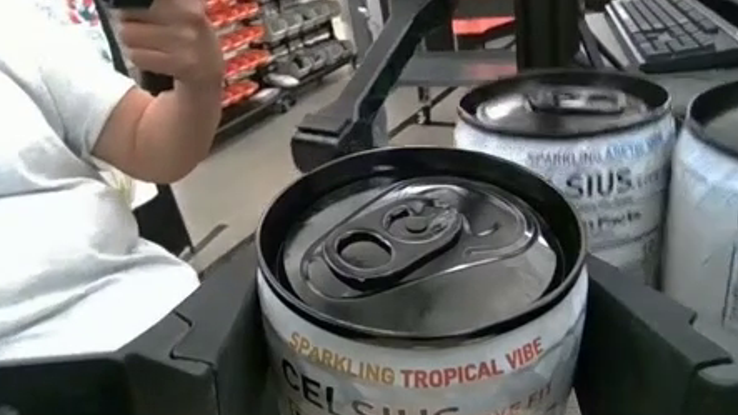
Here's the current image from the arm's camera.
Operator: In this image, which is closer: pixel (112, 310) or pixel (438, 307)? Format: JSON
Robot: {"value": "pixel (438, 307)"}
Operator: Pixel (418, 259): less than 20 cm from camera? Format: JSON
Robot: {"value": true}
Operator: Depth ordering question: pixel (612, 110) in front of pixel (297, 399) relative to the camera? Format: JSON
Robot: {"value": false}
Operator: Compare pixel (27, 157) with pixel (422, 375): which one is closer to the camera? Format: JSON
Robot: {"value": "pixel (422, 375)"}
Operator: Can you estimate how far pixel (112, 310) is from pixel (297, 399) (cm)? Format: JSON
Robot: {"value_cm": 50.8}
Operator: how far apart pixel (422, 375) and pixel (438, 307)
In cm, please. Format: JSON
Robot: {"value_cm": 1.1}
